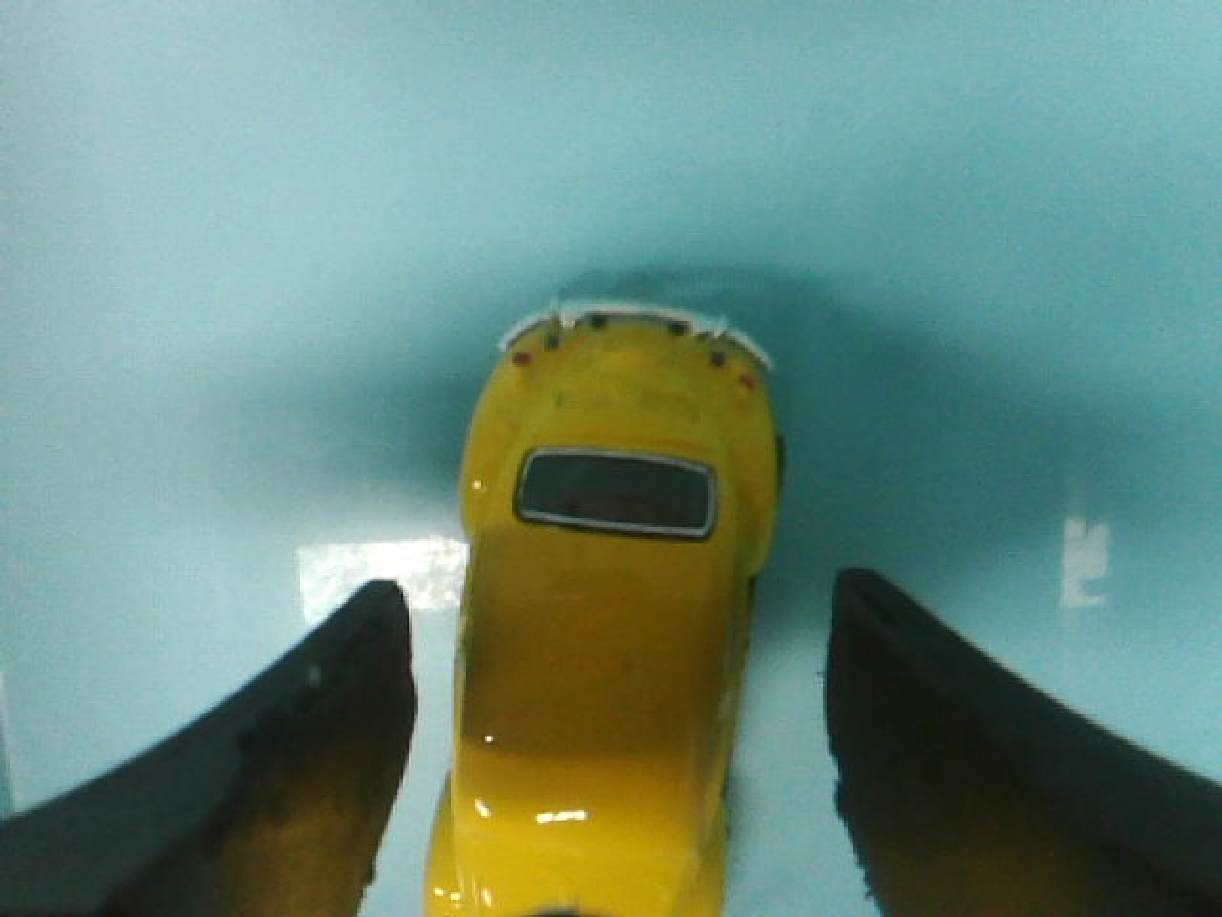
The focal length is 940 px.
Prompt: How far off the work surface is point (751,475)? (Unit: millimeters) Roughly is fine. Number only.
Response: 27

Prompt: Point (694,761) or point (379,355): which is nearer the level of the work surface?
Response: point (379,355)

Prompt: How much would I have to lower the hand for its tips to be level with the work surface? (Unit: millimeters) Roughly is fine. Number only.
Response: 40

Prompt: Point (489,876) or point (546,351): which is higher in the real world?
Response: point (489,876)

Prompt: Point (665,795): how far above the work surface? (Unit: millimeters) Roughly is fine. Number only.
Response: 49

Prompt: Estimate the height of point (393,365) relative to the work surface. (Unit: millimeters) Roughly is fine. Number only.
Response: 0

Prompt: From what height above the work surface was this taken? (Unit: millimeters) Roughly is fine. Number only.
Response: 148

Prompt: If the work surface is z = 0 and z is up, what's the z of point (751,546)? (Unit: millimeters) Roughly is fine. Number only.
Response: 28

